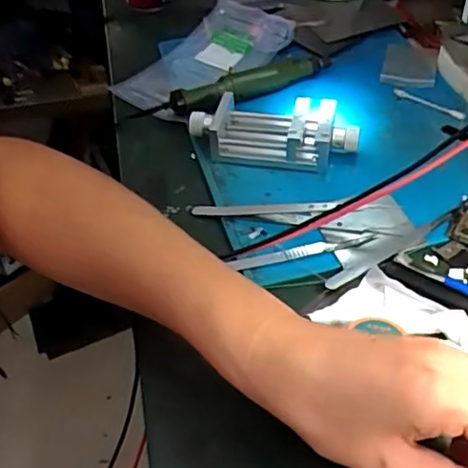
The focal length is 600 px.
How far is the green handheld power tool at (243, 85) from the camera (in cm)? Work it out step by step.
Edge pixels: (169, 109), (319, 61)
Real size across the line of sight ≈ 14.6 cm
Size in pixels = √((319 − 169)² + (109 − 61)²) = 157 px
Depth = focal length × real size ÷ size in pixels = 600 × 14.6 ÷ 157 = 55.8 cm
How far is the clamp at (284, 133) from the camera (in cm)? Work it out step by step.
Edge pixels: (187, 125), (358, 138)
Real size across the line of sight ≈ 14.5 cm
Size in pixels = √((358 − 187)² + (138 − 125)²) = 171 px
Depth = focal length × real size ÷ size in pixels = 600 × 14.5 ÷ 171 = 50.9 cm
